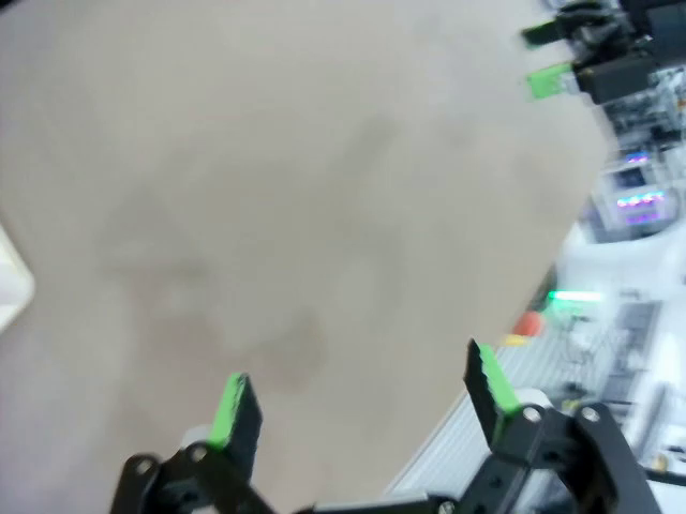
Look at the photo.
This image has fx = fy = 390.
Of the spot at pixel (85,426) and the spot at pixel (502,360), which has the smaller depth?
the spot at pixel (85,426)
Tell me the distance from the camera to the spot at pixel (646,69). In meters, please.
~0.192 meters
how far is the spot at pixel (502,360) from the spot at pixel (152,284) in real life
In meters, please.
~0.560 meters
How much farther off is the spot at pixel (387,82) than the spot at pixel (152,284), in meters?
~0.108 meters
